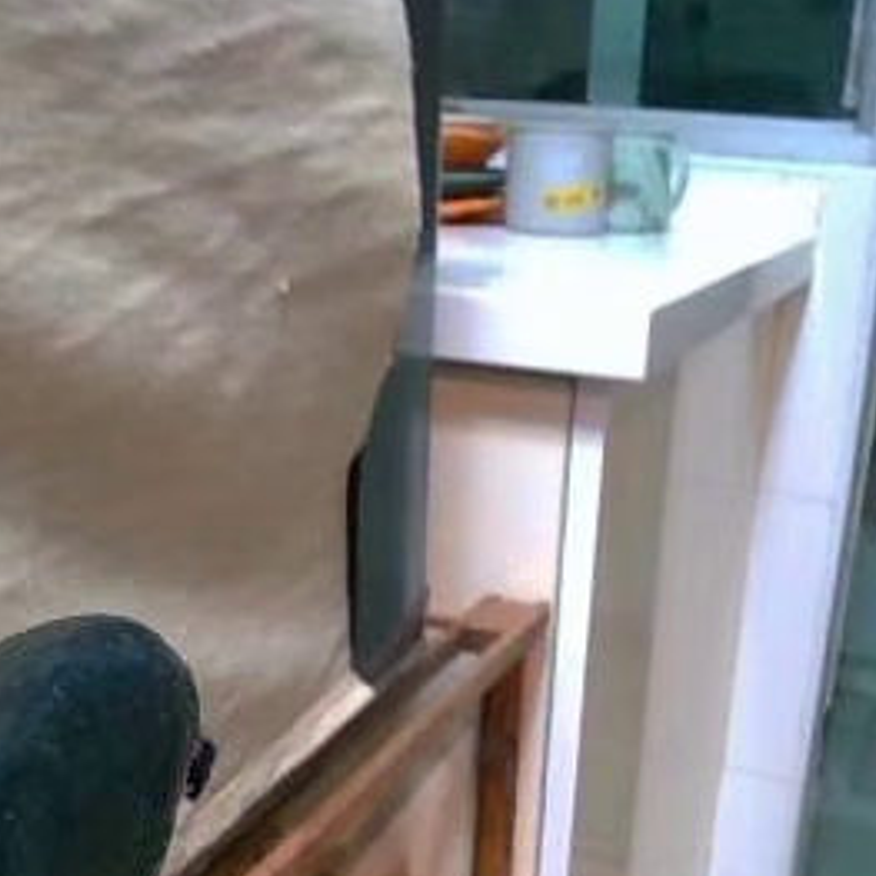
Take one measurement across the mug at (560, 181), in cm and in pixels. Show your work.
True size ≈ 7.5 cm
Edges: (507, 181), (607, 181)
Size in pixels = 607 - 507 = 100 px
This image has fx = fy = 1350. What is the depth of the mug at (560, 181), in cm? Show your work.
Distance from the camera = focal length · true size / size in pixels = 1350 · 7.5 / 100 = 101.2 cm
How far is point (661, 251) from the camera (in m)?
0.946
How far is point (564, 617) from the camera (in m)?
0.753
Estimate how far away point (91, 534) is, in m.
0.359
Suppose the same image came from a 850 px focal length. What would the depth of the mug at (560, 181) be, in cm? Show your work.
Distance from the camera = focal length · true size / size in pixels = 850 · 7.5 / 100 = 63.8 cm
